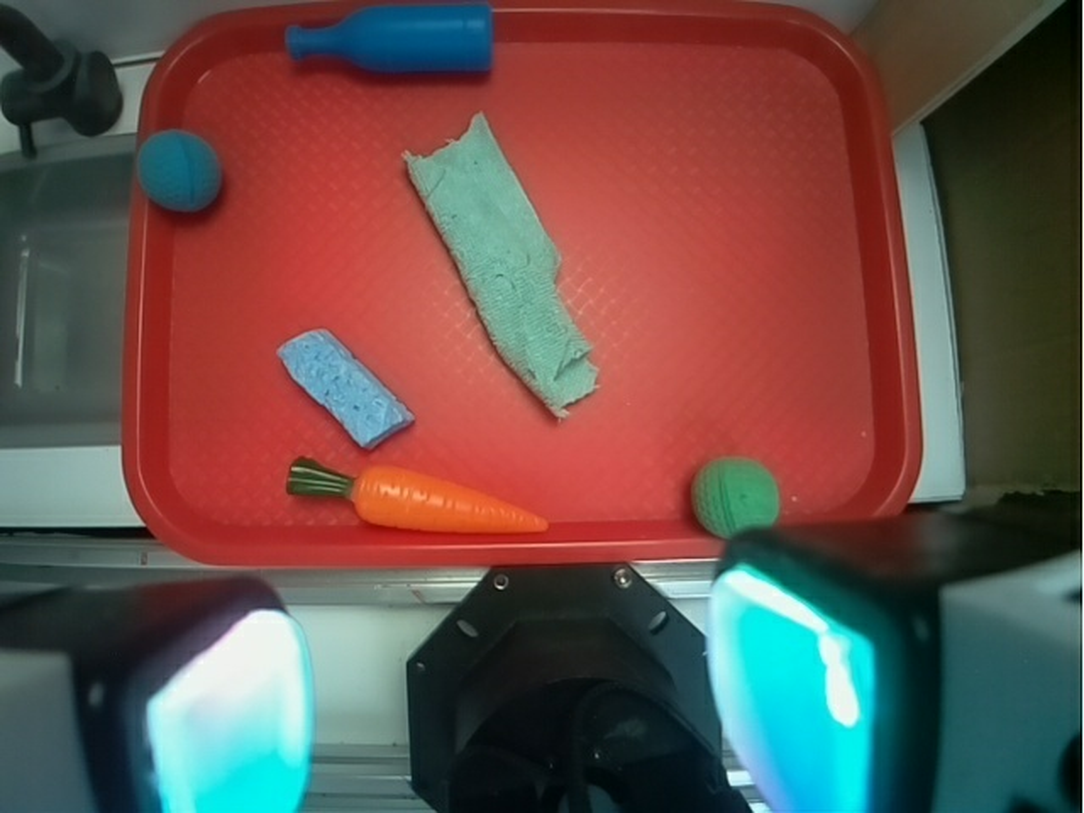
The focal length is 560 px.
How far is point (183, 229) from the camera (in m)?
0.298
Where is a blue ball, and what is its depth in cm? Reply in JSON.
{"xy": [182, 170], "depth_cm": 27.2}
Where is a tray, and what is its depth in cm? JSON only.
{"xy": [761, 254], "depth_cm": 30.6}
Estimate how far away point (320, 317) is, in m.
0.296
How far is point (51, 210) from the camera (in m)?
0.299
